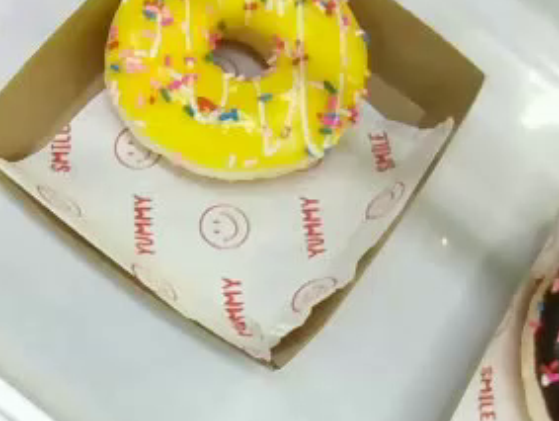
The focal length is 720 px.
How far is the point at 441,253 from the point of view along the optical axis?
259mm

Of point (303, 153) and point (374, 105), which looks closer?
point (303, 153)

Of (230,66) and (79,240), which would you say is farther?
(230,66)

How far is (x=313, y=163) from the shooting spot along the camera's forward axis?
0.259 meters

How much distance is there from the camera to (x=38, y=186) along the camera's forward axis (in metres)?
0.233

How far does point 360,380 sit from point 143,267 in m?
0.084

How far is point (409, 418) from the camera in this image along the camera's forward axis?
24.0cm

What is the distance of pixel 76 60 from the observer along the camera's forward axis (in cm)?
24.7

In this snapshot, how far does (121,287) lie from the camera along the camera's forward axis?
9.35 inches

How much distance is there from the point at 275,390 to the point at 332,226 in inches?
2.38

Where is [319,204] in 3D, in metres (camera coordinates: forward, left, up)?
(0.253, -0.014, 0.002)

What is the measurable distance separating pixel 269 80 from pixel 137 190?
0.060m

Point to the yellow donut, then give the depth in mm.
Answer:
(236, 58), 258 mm

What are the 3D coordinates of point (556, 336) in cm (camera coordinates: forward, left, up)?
(23.4, -9.7, -4.1)

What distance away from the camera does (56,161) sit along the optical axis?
24.4cm

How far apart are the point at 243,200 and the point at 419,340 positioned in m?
0.080

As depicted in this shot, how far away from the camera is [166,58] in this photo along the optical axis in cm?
23.7

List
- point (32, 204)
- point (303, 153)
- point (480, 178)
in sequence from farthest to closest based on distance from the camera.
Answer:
1. point (480, 178)
2. point (303, 153)
3. point (32, 204)
